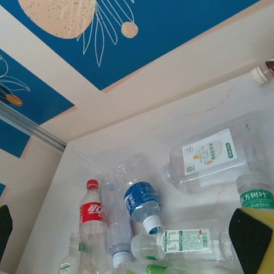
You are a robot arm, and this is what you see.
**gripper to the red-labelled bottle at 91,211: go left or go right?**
left

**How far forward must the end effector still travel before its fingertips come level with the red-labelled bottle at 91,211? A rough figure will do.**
29 cm in the pointing direction.

